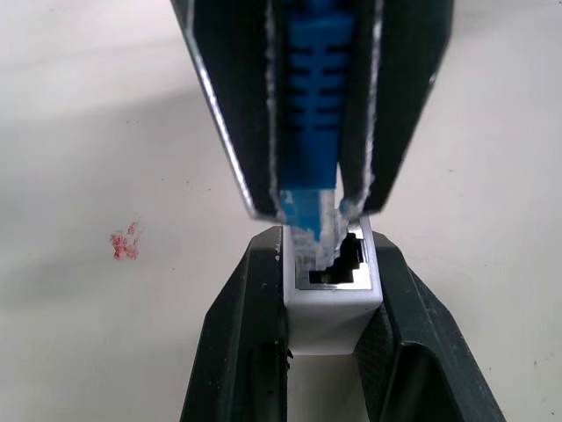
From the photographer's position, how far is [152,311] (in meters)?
0.094

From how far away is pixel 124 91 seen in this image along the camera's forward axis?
0.451 feet

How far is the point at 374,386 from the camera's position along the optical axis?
0.068 meters

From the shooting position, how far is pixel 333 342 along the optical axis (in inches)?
3.01

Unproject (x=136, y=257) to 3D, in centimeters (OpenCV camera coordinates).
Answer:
(-4.3, 1.3, 10.3)

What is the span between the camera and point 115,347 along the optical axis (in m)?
0.090

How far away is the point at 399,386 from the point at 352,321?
14 millimetres

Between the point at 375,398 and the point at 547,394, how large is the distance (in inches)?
1.90

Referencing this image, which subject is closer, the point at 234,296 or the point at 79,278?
the point at 234,296

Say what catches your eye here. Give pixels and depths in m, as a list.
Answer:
- white coupler (328, 312): 0.066 m

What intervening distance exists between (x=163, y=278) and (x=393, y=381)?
0.218ft

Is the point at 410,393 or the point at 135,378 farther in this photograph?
the point at 135,378

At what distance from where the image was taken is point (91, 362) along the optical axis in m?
0.088

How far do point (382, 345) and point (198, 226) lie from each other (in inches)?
2.56

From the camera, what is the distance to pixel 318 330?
7.1 centimetres

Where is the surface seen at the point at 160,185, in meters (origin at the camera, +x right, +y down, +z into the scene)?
(-0.040, -0.009, 0.114)

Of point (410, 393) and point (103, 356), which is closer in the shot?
point (410, 393)

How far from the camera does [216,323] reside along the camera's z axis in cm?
6.2
